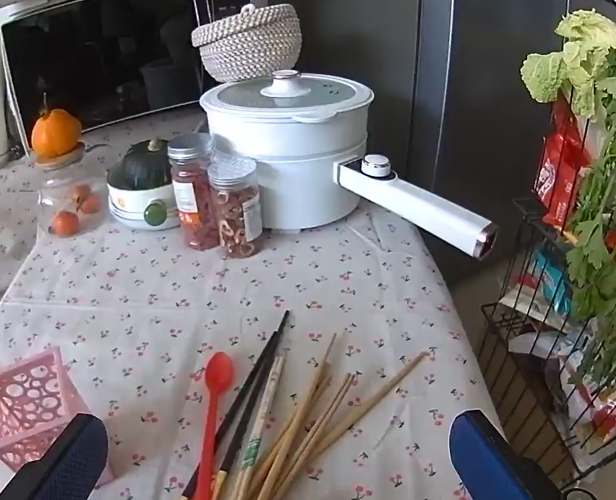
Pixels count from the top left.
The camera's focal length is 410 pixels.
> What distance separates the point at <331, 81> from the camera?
Roughly 582 mm.
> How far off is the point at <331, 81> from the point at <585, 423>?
Roughly 581 mm.
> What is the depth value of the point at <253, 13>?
Roughly 509 mm.
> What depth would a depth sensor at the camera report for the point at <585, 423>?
Roughly 381 mm.
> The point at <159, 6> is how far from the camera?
Roughly 584 mm.
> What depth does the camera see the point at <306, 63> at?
Roughly 886 mm.
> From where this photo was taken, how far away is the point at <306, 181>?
Roughly 509 mm.
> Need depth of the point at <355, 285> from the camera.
Roughly 480 mm.
